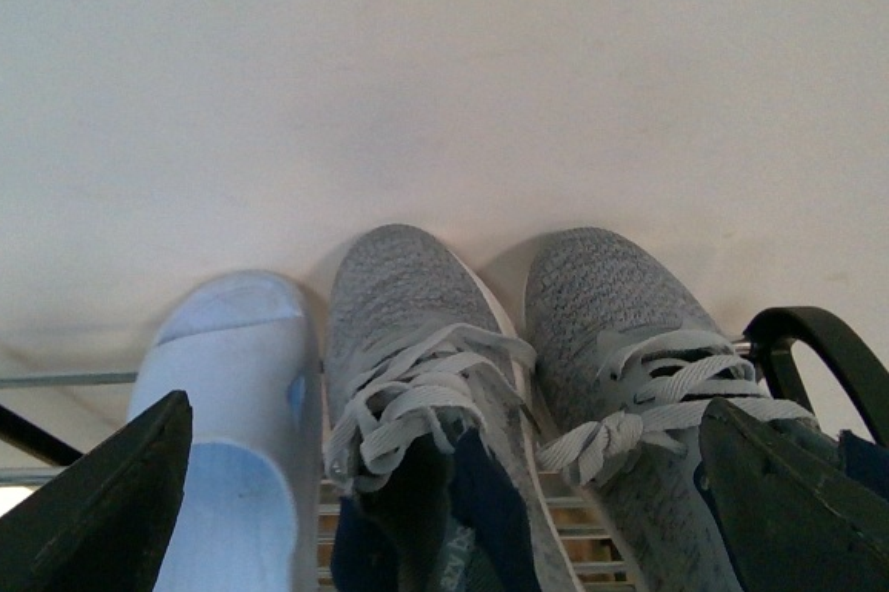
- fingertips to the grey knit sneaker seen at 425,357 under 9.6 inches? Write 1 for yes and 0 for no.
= 1
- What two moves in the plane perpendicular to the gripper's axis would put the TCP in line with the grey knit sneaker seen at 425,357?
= 0.1 inches to the right; 2.5 inches down
